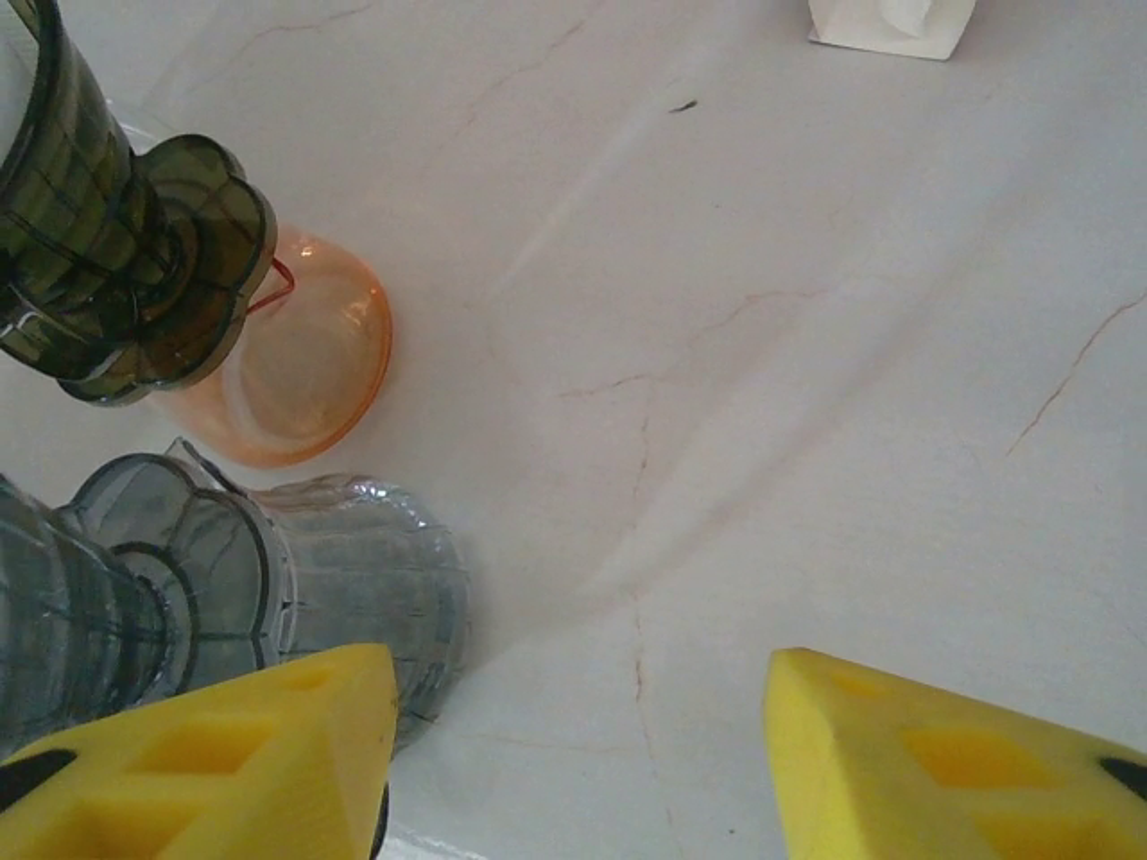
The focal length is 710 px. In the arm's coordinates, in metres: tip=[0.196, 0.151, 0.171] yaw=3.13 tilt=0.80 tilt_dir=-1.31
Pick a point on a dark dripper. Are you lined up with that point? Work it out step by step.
Dark dripper: pixel (108, 233)
Spot straight below the gripper: (700, 660)
Offset right in the image ≈ -0.135 m
Offset up in the image ≈ 0.107 m
Image right, in the arm's axes = (cos(yaw), sin(yaw)) = (cos(3.13), sin(3.13)) = (-1.000, 0.012)
Image up, in the arm's axes = (-sin(yaw), cos(yaw)) = (-0.012, -1.000)
Move = offset right · image right + offset up · image up = -0.135 · (-1.000, 0.012) + 0.107 · (-0.012, -1.000) = (0.134, -0.109) m
Goal = tip + move = (0.196, 0.151) + (0.134, -0.109) = (0.330, 0.042) m
Distance to move = √(0.134² + (-0.109)²) = 0.173 m
Lined up (within 0.02 m)? 0.173 ≥ 0.02, so no
